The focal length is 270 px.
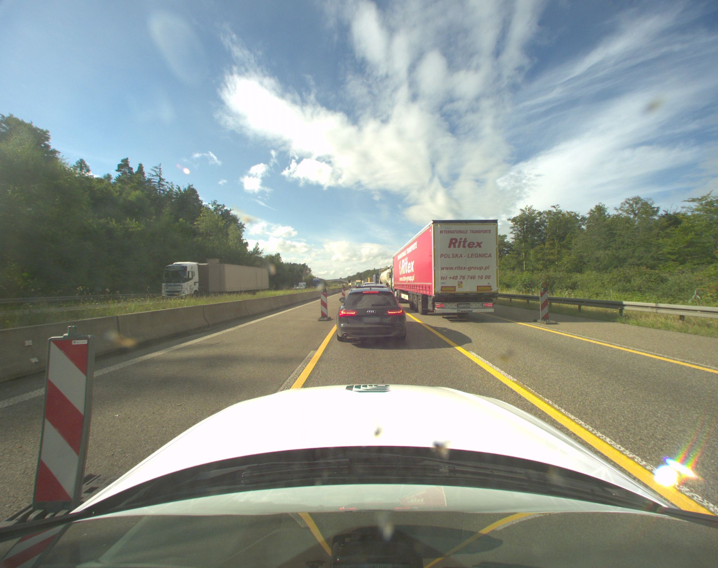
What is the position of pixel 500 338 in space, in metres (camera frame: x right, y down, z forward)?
(3.74, 1.50, 7.33)

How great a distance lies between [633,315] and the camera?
9.42 m

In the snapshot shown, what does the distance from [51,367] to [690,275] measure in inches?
1129

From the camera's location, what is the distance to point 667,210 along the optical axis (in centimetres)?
7121

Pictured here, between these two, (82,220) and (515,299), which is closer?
(515,299)

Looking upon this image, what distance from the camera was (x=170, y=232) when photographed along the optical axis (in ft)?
128

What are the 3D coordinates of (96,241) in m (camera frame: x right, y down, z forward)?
(-28.28, -4.22, 28.41)

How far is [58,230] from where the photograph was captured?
2236 cm

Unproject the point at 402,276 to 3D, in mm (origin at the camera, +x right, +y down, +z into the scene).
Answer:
(2695, -441, 18850)

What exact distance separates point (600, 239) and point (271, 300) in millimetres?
65921

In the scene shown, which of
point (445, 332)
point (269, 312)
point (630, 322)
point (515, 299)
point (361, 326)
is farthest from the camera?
point (515, 299)

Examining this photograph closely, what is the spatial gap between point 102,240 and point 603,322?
4212 centimetres

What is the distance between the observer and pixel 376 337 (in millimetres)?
6621

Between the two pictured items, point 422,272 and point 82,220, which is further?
point 82,220

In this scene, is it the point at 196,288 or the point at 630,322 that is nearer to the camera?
the point at 630,322

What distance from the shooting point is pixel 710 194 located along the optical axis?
29745 mm

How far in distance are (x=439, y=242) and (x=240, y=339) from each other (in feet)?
24.9

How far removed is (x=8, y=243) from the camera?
789 inches

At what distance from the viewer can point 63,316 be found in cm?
620

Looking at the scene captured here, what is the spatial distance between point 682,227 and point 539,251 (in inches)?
1468

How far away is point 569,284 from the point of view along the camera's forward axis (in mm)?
24907

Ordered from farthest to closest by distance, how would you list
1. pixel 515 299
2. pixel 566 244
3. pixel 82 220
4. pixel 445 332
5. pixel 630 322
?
pixel 566 244, pixel 82 220, pixel 515 299, pixel 630 322, pixel 445 332

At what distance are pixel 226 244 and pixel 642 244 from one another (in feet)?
260
